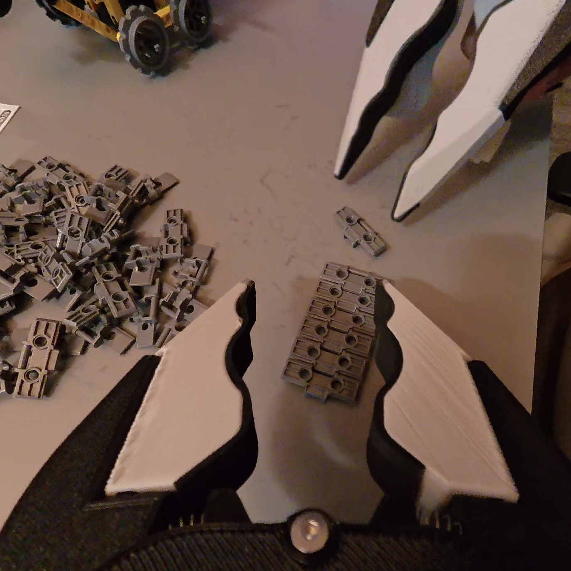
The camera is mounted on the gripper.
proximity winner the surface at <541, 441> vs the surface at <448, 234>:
The surface at <541, 441>.
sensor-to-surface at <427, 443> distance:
2.5 in.
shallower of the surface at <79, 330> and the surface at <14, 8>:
The surface at <79, 330>.
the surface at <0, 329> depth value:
7.2 in.
